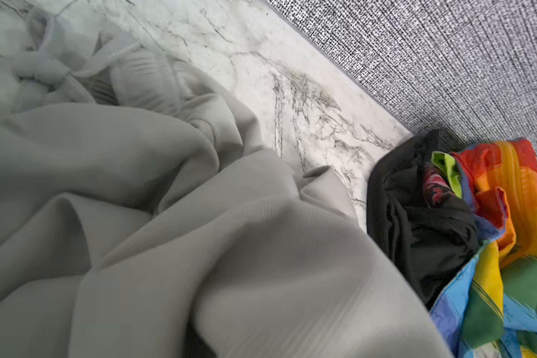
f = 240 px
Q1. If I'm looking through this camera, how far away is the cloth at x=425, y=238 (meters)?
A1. ~0.281 m

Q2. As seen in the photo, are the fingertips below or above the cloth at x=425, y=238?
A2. below

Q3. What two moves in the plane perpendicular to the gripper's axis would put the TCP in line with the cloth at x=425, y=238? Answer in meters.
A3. 0.172 m to the right and 0.076 m down

